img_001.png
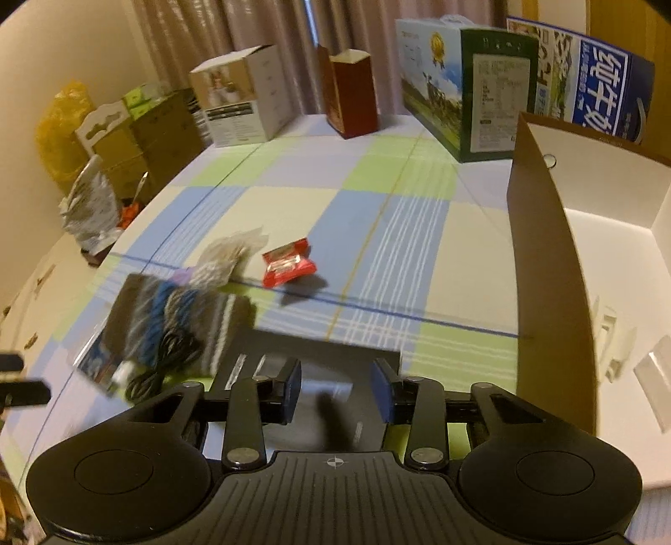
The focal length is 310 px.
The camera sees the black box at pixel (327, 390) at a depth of 19 centimeters.
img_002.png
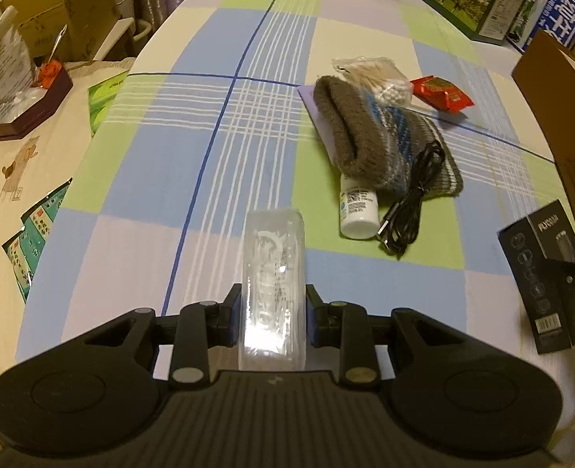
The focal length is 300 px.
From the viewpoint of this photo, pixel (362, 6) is 37 centimeters away.
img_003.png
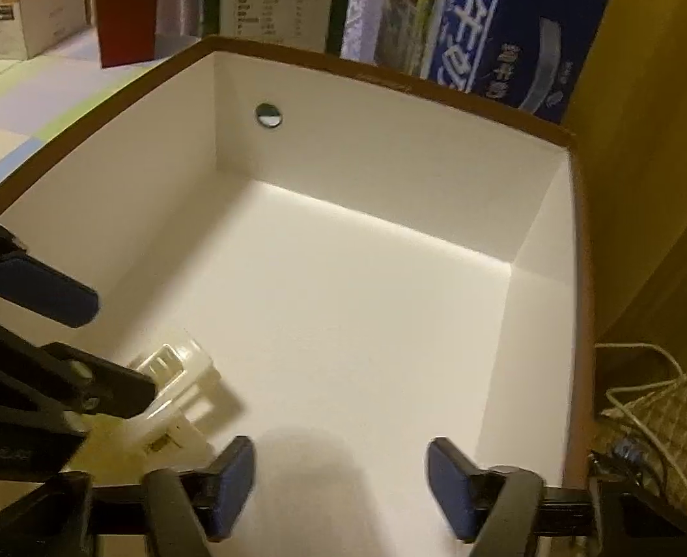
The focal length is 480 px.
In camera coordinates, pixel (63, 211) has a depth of 22 centimeters.
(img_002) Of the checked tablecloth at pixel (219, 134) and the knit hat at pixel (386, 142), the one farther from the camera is the checked tablecloth.
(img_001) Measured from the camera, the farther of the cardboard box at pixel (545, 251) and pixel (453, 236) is pixel (453, 236).
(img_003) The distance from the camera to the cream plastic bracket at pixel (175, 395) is 21 centimeters.
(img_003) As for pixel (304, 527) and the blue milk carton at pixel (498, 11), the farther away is the blue milk carton at pixel (498, 11).
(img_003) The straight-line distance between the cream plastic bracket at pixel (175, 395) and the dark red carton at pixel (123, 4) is 49 centimeters.
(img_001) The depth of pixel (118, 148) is 89 centimeters.
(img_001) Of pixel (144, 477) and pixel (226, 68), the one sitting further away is pixel (226, 68).
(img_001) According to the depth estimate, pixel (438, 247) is 31 centimeters from the camera.
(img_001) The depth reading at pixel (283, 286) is 32 centimeters.
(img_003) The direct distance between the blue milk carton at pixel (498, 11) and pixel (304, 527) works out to 35 centimeters.
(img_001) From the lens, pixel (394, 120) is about 53 centimeters away.
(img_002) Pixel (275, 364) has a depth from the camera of 11 centimeters.
